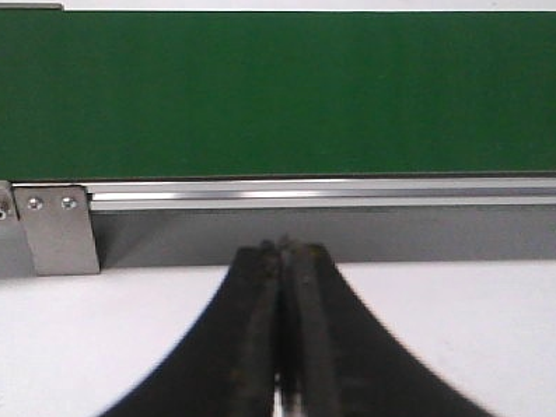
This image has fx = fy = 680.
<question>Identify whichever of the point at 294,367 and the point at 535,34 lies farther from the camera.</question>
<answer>The point at 535,34.</answer>
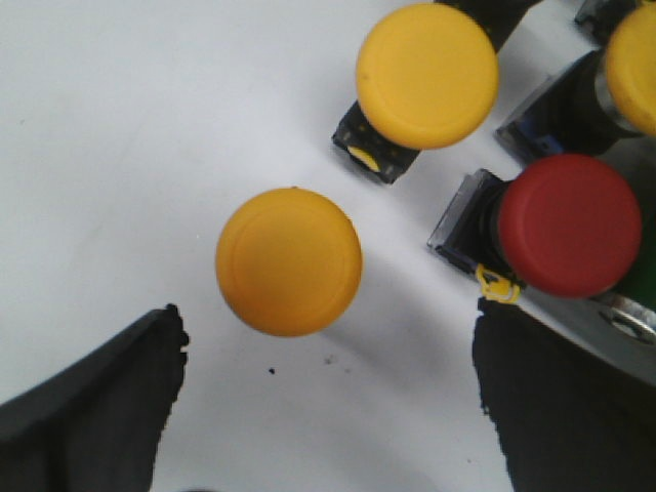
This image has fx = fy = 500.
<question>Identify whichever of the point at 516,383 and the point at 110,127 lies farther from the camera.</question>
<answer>The point at 110,127.</answer>
